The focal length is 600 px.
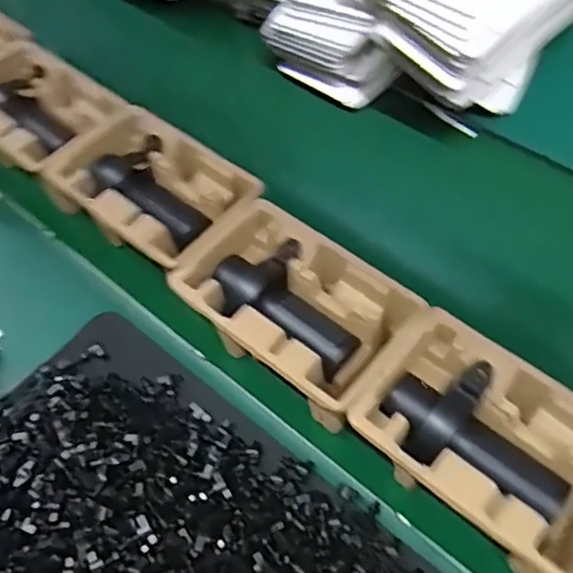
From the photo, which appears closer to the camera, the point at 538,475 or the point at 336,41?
the point at 538,475

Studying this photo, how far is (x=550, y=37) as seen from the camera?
0.924 m

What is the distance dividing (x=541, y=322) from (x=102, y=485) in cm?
74.6

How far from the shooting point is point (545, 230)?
3.069 feet

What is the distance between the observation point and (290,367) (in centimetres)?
54.5

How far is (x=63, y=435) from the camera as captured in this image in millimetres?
588

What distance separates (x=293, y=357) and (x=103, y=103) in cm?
49.4

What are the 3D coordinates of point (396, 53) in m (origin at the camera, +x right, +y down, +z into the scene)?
(0.162, -0.342, 0.873)

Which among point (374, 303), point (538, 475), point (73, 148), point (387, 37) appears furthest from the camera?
point (387, 37)

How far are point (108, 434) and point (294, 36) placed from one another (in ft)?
2.107

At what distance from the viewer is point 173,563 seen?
50.8 centimetres

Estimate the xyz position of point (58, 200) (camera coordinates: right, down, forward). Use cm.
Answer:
(-28.0, -10.6, 73.1)

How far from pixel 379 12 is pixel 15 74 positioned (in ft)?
1.699

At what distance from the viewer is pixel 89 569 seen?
498 millimetres

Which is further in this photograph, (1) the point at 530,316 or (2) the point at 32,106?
(1) the point at 530,316

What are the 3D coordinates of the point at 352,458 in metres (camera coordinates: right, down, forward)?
(0.072, 0.185, 0.641)

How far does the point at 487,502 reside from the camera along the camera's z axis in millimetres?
485

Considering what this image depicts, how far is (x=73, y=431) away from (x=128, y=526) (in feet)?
0.390

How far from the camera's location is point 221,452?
590 millimetres

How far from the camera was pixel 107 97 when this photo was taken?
820 millimetres

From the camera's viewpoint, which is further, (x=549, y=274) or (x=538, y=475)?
(x=549, y=274)

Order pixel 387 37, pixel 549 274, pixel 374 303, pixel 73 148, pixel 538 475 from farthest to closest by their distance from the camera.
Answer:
pixel 549 274
pixel 387 37
pixel 73 148
pixel 374 303
pixel 538 475

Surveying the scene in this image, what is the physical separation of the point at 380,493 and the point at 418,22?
0.624m
